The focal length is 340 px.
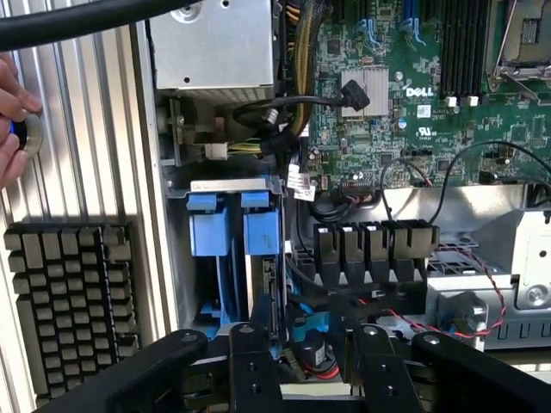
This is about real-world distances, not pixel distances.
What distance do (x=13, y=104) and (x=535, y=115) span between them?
1.613 ft

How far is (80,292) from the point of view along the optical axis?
349 mm

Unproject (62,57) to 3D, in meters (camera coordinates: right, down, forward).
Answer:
(-0.209, -0.150, 0.329)

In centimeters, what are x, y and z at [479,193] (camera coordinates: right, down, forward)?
(21.7, -1.8, 35.8)

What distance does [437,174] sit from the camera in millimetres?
341

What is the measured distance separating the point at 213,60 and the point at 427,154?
0.776 ft

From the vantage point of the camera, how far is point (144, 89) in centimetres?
17.4

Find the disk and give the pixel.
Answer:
(268,292)

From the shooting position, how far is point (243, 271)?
9.85 inches

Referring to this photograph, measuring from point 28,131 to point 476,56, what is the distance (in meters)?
0.44

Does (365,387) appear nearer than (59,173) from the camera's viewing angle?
Yes

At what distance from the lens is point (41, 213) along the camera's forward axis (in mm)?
362

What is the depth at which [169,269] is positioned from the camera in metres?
0.20

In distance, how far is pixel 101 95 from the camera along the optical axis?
1.108ft

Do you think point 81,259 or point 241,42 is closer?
point 241,42

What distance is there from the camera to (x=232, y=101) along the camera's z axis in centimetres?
24.9

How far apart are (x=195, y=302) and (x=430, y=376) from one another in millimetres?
193

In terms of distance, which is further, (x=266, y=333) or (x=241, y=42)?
(x=241, y=42)

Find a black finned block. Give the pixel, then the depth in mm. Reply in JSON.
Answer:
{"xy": [74, 305], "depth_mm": 348}
